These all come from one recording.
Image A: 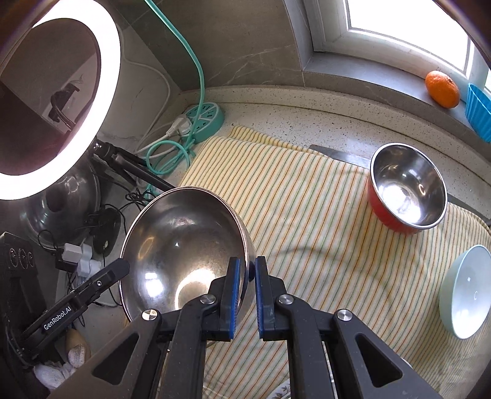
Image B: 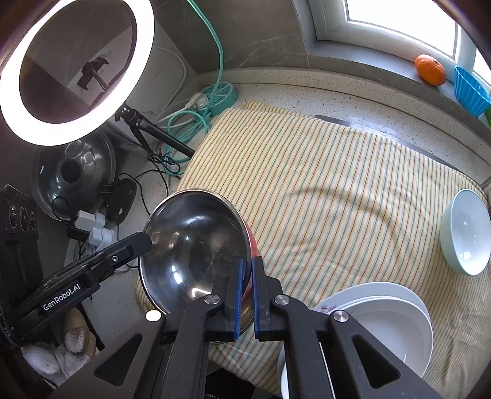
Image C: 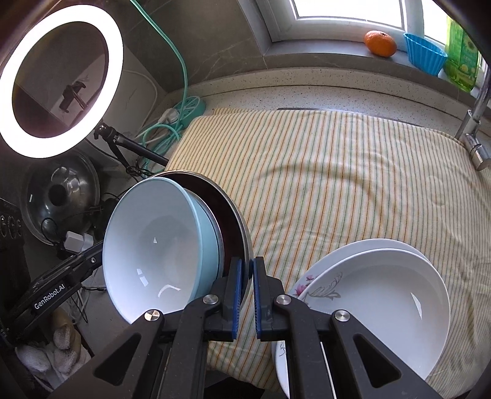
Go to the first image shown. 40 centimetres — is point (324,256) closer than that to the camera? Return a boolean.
True
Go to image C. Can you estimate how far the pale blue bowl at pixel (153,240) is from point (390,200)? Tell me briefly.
Roughly 25.9 centimetres.
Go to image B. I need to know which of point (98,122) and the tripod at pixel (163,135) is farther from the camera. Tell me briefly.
Probably the tripod at pixel (163,135).
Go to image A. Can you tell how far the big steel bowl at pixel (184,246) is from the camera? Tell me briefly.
Approximately 18.0 centimetres.
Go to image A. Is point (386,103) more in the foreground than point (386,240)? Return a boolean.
False
